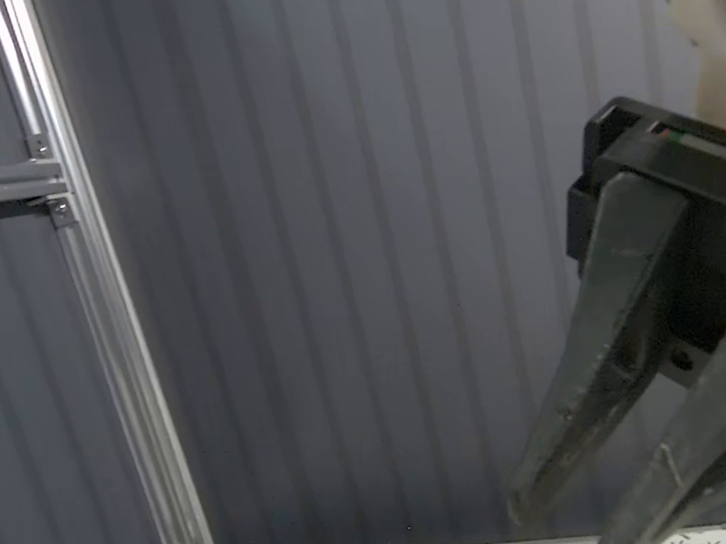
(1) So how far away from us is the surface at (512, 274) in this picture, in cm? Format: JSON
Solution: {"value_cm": 61.5}
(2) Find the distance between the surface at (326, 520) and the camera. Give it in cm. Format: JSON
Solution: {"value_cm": 74.9}
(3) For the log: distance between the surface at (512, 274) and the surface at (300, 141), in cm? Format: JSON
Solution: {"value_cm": 25.4}
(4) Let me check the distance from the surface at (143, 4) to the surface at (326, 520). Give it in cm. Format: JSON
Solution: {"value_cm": 57.0}
